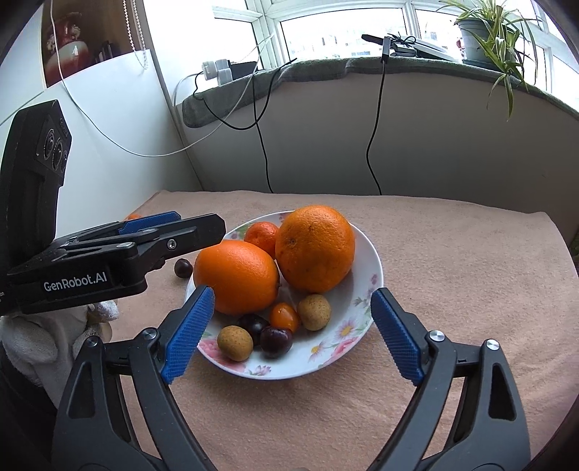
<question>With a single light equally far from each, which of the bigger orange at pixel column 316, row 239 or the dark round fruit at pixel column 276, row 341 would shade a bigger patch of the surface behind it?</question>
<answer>The bigger orange.</answer>
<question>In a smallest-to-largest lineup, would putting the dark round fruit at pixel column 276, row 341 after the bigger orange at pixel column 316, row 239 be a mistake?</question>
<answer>Yes.</answer>
